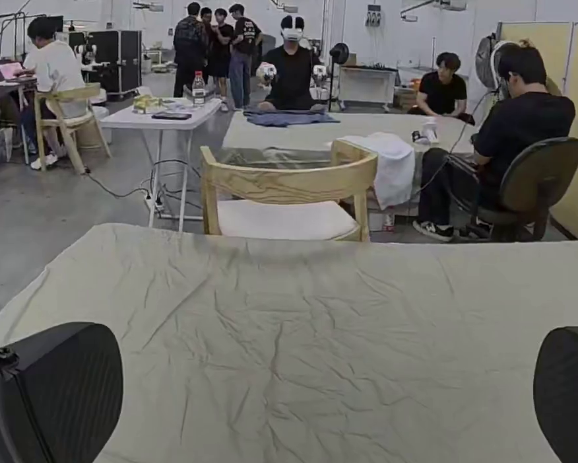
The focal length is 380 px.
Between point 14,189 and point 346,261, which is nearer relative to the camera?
point 346,261

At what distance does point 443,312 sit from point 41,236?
209.3cm

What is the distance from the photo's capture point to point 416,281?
90.0 cm

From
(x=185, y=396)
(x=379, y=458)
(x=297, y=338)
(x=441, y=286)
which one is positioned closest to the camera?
(x=379, y=458)

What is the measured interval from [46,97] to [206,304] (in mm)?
2653

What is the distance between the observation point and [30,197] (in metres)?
2.334

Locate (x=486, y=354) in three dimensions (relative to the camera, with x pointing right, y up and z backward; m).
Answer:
(0.377, -0.263, -0.664)

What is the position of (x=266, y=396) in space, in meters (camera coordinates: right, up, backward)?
(-0.043, -0.280, -0.608)

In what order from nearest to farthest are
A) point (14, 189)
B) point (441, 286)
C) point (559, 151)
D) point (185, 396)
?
point (185, 396) < point (441, 286) < point (559, 151) < point (14, 189)

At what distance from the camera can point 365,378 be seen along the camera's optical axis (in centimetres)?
64.3

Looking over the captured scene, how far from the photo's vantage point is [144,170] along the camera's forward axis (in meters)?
2.928

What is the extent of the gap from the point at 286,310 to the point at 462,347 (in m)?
0.372

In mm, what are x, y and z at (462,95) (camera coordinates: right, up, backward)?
(1694, 1276, -3205)

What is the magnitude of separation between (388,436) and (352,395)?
0.330ft

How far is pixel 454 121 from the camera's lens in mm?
2782

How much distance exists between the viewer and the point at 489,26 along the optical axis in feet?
9.226

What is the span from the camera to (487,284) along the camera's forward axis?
0.864 metres

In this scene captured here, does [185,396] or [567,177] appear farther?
[567,177]

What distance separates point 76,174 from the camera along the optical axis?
2778 mm

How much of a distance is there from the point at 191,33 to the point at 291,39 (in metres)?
2.740

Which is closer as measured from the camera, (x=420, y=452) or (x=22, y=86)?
(x=420, y=452)

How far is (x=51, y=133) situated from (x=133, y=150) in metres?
0.850

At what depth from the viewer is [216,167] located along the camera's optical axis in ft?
3.238
